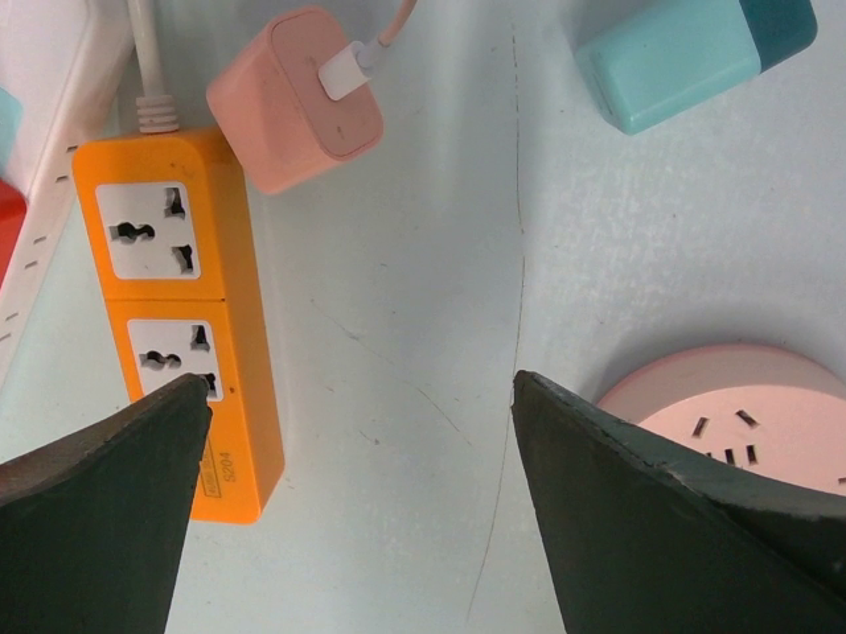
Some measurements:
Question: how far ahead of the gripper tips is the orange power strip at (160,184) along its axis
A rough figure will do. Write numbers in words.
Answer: seventy-two millimetres

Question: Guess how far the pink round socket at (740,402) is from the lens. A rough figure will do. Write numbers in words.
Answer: one hundred eighty millimetres

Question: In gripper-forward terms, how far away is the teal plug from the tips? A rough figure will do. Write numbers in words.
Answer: fifty-five millimetres

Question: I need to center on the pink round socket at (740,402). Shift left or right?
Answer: right

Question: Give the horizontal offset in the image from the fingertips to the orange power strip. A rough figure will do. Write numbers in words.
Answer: left sixty-six millimetres

